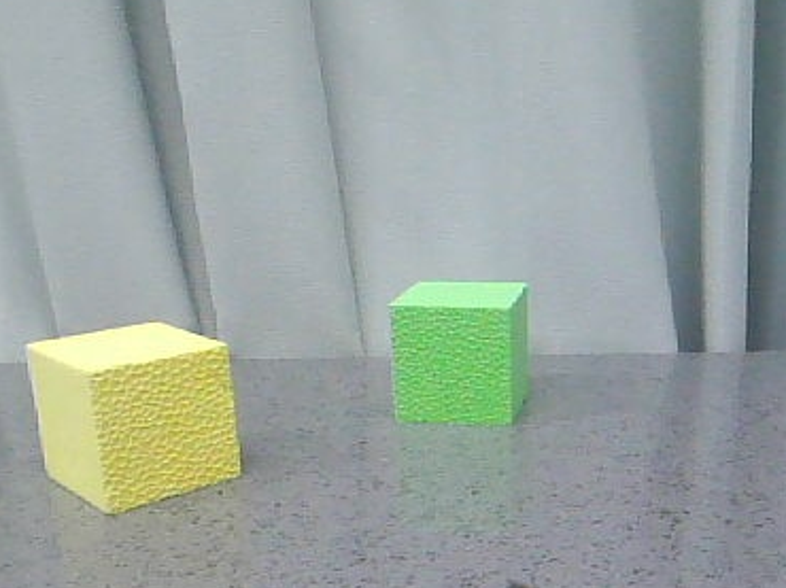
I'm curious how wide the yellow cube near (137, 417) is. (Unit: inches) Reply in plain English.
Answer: From the image, the width of the yellow cube near (137, 417) is estimated at 3.2 inches.
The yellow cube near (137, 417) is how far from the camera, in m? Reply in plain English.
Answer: The depth of the yellow cube near (137, 417) is 0.414 metres.
